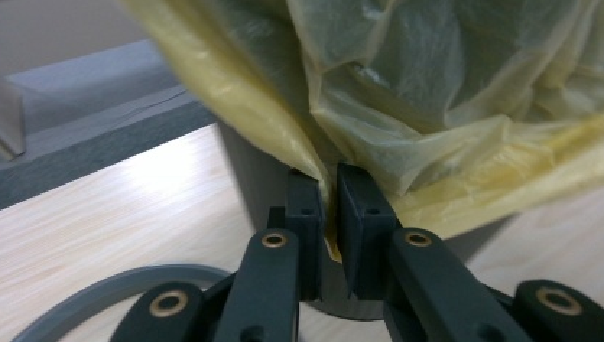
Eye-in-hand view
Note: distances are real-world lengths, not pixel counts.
How distant is the spot at pixel <39, 139> from the spot at pixel <578, 270>? Use a full sentence. The spot at pixel <39, 139> lies at a distance from the spot at pixel <578, 270> of about 72.5 inches.
Which of the spot at pixel <64, 71> and the spot at pixel <578, 270> is at the greater distance from the camera? Use a full sentence. Of the spot at pixel <64, 71> and the spot at pixel <578, 270>, the more distant from the viewpoint is the spot at pixel <64, 71>.
Estimate the true distance between the spot at pixel <444, 181> and the spot at pixel <207, 81>. Use a full sentence. Going straight from the spot at pixel <444, 181> to the spot at pixel <207, 81> covers 3.4 inches.
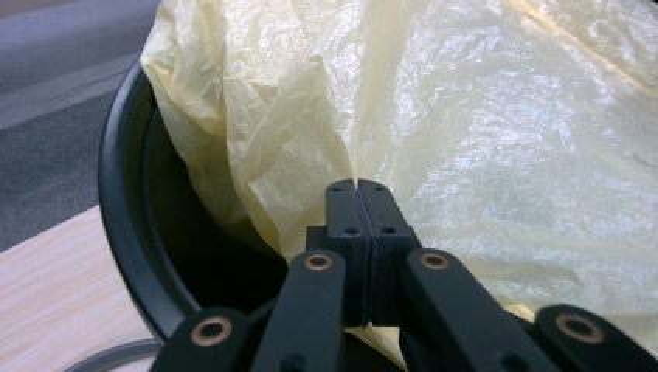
How distant is the spot at pixel <107, 203> from the spot at pixel <211, 73>? Use a full sentence. The spot at pixel <107, 203> lies at a distance from the spot at pixel <211, 73> of about 2.8 inches.
Which of the spot at pixel <107, 203> and the spot at pixel <374, 310> is at the greater distance from the camera? Use a full sentence. Of the spot at pixel <107, 203> and the spot at pixel <374, 310>, the more distant from the viewpoint is the spot at pixel <107, 203>.
Estimate the true distance between the spot at pixel <75, 329> and the spot at pixel <289, 208>. Use a full sentence. Going straight from the spot at pixel <75, 329> to the spot at pixel <289, 208> covers 13.0 inches.
